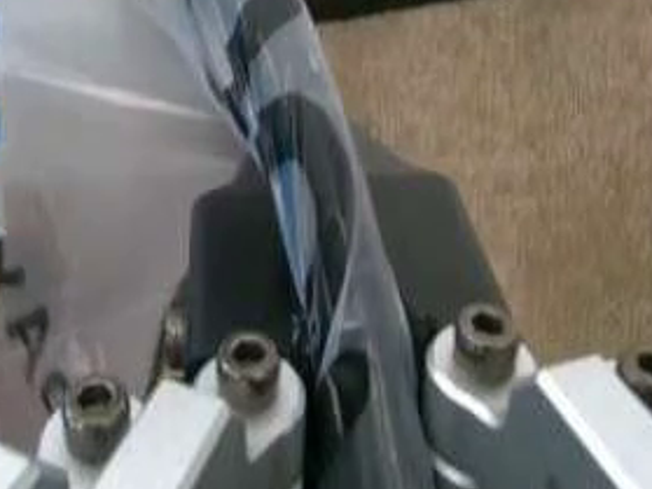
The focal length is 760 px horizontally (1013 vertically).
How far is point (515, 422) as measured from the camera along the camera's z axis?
0.088 metres

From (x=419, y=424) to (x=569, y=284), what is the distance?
0.411m

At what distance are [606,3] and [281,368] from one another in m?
0.493

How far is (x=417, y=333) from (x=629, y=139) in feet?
1.444

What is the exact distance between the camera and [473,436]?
0.093 metres

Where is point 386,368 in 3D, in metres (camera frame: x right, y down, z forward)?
(0.007, 0.011, 0.096)

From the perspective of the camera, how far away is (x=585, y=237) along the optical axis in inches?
19.38

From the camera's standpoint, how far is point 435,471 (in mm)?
96

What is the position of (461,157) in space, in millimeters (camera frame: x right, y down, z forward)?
(92, -46, 539)

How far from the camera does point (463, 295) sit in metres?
0.104

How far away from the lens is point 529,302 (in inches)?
19.30

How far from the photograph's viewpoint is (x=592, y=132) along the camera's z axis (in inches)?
20.06

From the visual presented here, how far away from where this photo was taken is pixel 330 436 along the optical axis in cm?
9.7

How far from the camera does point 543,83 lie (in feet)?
1.744

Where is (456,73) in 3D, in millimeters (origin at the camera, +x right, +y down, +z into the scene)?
(93, -93, 559)
